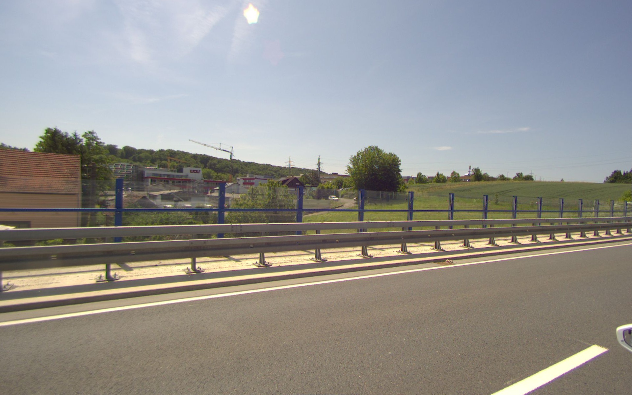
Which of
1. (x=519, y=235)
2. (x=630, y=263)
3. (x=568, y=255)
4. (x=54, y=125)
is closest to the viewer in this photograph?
(x=630, y=263)

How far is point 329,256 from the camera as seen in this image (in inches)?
288

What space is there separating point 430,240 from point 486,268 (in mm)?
3131

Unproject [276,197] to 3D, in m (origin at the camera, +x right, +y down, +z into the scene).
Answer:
(-5.40, -0.23, 41.42)

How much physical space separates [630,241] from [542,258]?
806cm

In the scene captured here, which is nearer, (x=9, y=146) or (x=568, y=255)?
(x=568, y=255)

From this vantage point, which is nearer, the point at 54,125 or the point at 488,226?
the point at 488,226

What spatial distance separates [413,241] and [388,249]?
180 cm

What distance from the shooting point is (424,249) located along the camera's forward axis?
8.72 metres

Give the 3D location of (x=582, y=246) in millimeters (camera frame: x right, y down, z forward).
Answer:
(8948, 1523, 10973)

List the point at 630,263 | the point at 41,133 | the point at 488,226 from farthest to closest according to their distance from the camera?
the point at 41,133
the point at 488,226
the point at 630,263

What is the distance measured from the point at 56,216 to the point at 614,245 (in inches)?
2199

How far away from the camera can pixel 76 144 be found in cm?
5480

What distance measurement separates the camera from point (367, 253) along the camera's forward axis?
25.6 feet

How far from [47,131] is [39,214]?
742 inches

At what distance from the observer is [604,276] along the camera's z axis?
6561 mm

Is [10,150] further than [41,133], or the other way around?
[41,133]

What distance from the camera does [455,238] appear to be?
10.9 m

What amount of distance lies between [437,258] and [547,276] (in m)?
2.24

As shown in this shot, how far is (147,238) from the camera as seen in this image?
5.29m

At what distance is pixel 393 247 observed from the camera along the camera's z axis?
8.66 m

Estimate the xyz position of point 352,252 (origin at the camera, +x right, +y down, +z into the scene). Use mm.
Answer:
(800, 1208, 7717)

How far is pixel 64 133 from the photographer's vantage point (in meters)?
56.2
